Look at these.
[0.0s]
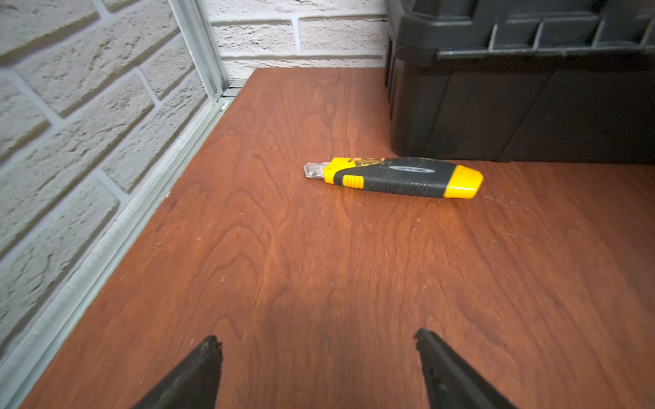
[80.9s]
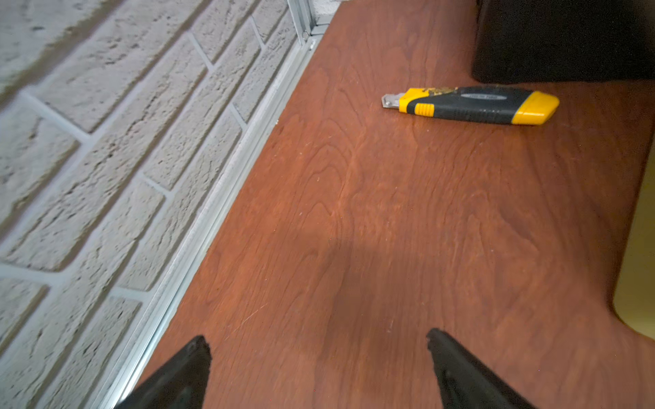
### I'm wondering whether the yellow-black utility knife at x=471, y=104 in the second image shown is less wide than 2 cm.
No.

